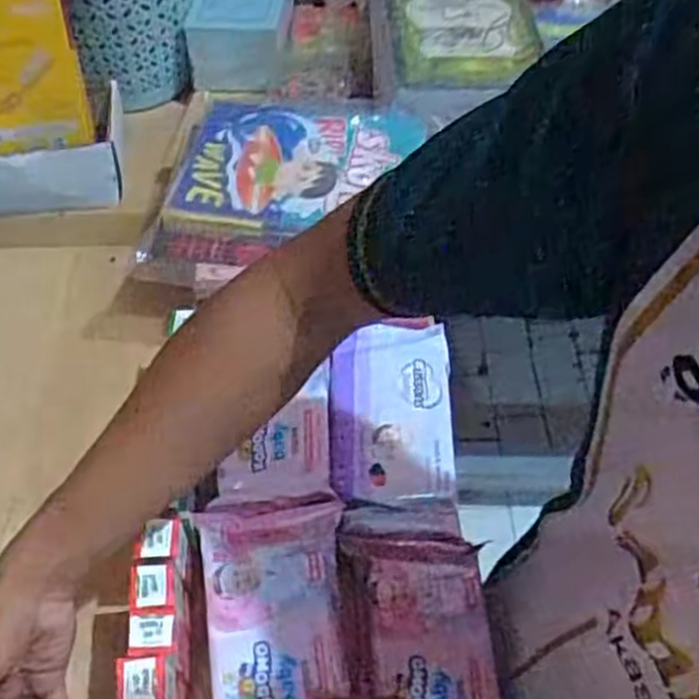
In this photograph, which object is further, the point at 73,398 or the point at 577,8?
the point at 577,8

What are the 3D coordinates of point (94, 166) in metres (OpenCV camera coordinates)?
(-0.267, -0.191, 0.804)

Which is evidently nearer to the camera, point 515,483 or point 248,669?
point 248,669

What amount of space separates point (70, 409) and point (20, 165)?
0.845 feet

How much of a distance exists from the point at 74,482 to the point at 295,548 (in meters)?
0.178

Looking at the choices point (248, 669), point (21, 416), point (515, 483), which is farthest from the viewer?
point (515, 483)

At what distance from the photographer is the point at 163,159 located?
0.866 m

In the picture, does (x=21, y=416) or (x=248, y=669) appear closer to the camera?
(x=248, y=669)

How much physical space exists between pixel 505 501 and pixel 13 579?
42.99 inches

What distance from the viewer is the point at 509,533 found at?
1.383 m

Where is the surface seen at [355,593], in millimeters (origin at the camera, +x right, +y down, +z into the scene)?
(3, 183, 591)

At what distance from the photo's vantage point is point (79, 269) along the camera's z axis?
0.809m

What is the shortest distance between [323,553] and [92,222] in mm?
462

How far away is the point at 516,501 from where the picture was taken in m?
1.440

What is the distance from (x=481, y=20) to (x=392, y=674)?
647 millimetres

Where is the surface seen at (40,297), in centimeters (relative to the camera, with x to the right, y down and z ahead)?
(-31.9, -5.4, 78.2)

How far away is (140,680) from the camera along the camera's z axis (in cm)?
48.3

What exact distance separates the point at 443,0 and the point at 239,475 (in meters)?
0.560

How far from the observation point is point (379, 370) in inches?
26.04

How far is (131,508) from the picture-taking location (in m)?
0.475

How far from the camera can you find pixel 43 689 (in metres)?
0.495

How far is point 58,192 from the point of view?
0.806m

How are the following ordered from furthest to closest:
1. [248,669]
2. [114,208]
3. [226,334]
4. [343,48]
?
[343,48] > [114,208] > [248,669] > [226,334]
